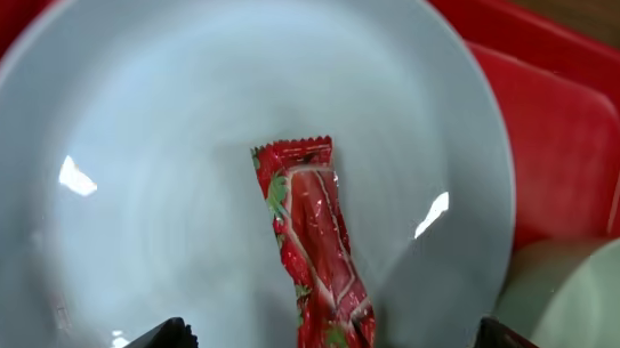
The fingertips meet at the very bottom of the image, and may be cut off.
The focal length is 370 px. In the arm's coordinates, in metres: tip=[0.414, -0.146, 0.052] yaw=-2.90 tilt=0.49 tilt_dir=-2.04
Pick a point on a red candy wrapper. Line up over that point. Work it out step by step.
Red candy wrapper: at (316, 247)
Spot straight below the gripper: (299, 294)
Gap right in the picture ~ 0.006 m
Gap up in the picture ~ 0.017 m
Picture right, in the arm's axes = (cos(yaw), sin(yaw)) = (cos(-2.90), sin(-2.90)) = (-0.971, -0.239)
Picture up, in the arm's axes = (-sin(yaw), cos(yaw)) = (0.239, -0.971)
Move = gap right * picture right + gap up * picture up = 0.006 * (-0.971, -0.239) + 0.017 * (0.239, -0.971) = (-0.002, -0.018) m
Goal = tip + move = (0.414, -0.146) + (-0.002, -0.018) = (0.412, -0.164) m
Length of the move = sqrt((-0.002)**2 + (-0.018)**2) = 0.018 m
Lined up before the move (within 0.02 m)? 0.018 < 0.02, so yes
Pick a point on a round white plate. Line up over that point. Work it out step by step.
Round white plate: at (141, 205)
Spot straight below the gripper: (299, 294)
Gap right in the picture ~ -0.051 m
Gap up in the picture ~ 0.030 m
Picture right, in the arm's axes = (cos(yaw), sin(yaw)) = (cos(-2.90), sin(-2.90)) = (-0.971, -0.239)
Picture up, in the arm's axes = (-sin(yaw), cos(yaw)) = (0.239, -0.971)
Move = gap right * picture right + gap up * picture up = -0.051 * (-0.971, -0.239) + 0.030 * (0.239, -0.971) = (0.057, -0.017) m
Goal = tip + move = (0.414, -0.146) + (0.057, -0.017) = (0.471, -0.163) m
Length of the move = sqrt(0.057**2 + (-0.017)**2) = 0.059 m
Lined up before the move (within 0.02 m)? 0.059 >= 0.02, so no
